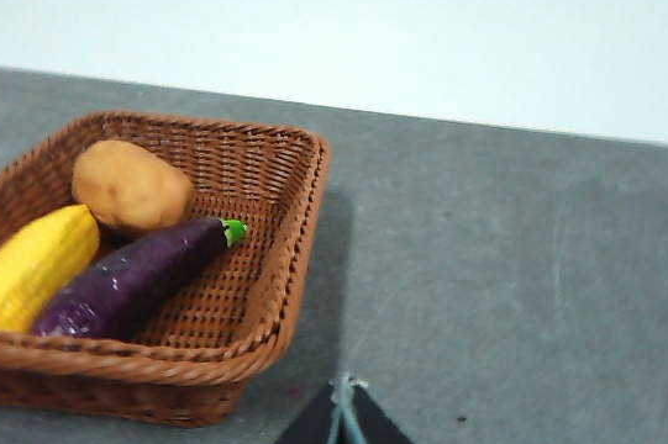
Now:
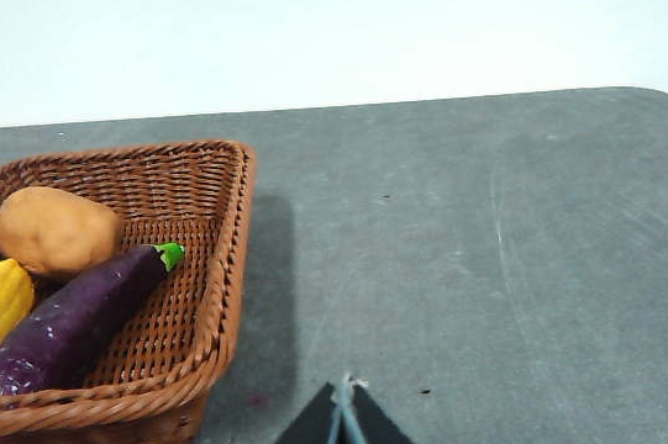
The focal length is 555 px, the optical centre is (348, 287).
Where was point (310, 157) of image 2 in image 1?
[378, 161]
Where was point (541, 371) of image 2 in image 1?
[581, 423]
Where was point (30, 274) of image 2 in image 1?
[98, 223]
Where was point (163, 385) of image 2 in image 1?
[221, 358]
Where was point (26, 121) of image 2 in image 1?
[110, 73]
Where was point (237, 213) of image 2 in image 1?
[308, 204]
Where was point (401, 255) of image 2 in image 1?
[455, 277]
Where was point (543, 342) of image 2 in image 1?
[587, 393]
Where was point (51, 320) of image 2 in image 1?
[117, 272]
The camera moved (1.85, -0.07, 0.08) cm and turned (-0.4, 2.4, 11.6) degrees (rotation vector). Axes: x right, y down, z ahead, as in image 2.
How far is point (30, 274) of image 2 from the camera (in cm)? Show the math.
In image 1: (98, 223)
Lens distortion: small
With the camera's turn undone = (98, 223) rotated by (0.4, -2.4, -11.6) degrees = (61, 273)
Disparity in x = 61 - 30 = 31 px
Pixels from centre = 61 - 348 = -287 px
Depth = (focal length * move right - pixels from centre * move ahead) / disparity = (555 * 1.85 - (-287) * 0.08) / 31 = (1026.75 - (-22.96)) / 31 = 1049.71 / 31 = 33.9 cm
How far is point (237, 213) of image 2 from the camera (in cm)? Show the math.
In image 1: (308, 204)
Lens distortion: small
With the camera's turn undone = (308, 204) rotated by (0.4, -2.4, -11.6) degrees = (268, 212)
Disparity in x = 268 - 237 = 31 px
Pixels from centre = 268 - 348 = -80 px
Depth = (focal length * move right - pixels from centre * move ahead) / disparity = (555 * 1.85 - (-80) * 0.08) / 31 = (1026.75 - (-6.4)) / 31 = 1033.15 / 31 = 33.3 cm
